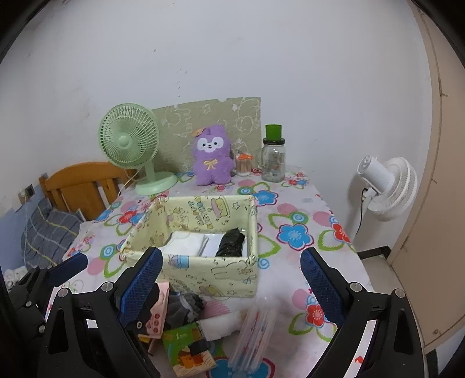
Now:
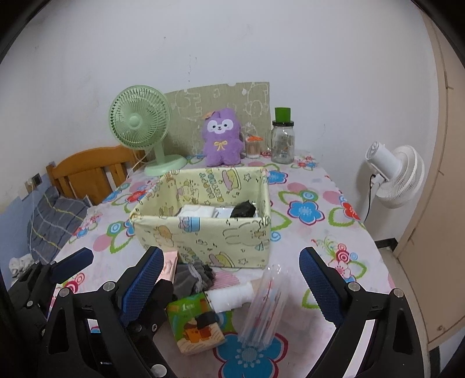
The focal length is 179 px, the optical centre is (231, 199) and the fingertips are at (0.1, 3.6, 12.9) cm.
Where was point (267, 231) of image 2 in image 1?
[254, 267]
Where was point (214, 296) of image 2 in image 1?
[205, 325]
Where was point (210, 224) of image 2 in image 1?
[198, 263]
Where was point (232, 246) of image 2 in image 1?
[220, 280]
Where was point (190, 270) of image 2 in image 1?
[182, 302]
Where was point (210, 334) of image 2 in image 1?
[203, 360]
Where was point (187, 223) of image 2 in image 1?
[177, 261]
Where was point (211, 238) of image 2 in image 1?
[200, 274]
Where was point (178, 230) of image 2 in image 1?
[168, 266]
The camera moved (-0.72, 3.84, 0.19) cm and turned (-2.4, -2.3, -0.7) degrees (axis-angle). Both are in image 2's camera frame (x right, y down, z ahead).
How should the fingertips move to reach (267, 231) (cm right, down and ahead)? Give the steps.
Same point in image 1: (254, 267)
Lens distortion: too large to triangulate
Estimated depth: about 20.6 cm
Right of the camera: about 4.3 cm
Down from the camera: about 3.8 cm
From the fingertips = (right, down, depth) - fingertips = (4.3, 3.8, 20.6) - (0.1, 3.6, 12.9) = (4.2, 0.2, 7.7) cm
If I closed now, would that point be between the fingertips? no
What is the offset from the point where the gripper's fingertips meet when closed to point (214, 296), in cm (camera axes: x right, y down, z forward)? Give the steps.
Same point in image 1: (205, 325)
Lens distortion: too large to triangulate
Estimated depth: about 19.8 cm
Right of the camera: about -2.1 cm
Down from the camera: about 12.0 cm
From the fingertips = (right, down, depth) - fingertips = (-2.1, 12.0, 19.8) - (0.1, 3.6, 12.9) = (-2.2, 8.4, 6.9) cm
If I closed now, would that point be between the fingertips? no
